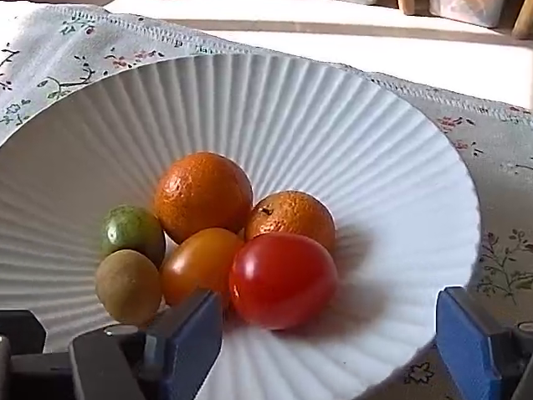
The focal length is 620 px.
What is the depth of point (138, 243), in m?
0.231
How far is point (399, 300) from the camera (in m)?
0.213
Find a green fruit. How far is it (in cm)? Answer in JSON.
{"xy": [130, 228], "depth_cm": 23.3}
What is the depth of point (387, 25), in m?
1.154
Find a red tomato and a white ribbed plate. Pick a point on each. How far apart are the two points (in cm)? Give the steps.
Red tomato: pixel (284, 276), depth ≈ 20.3 cm
White ribbed plate: pixel (307, 125), depth ≈ 29.9 cm
Difference across the image ≈ 5.4 cm
Depth difference = 29.9 - 20.3 = 9.6 cm
Distance = √(difference across the image² + depth difference²) = √(5.4² + 9.6²) = 11.0 cm
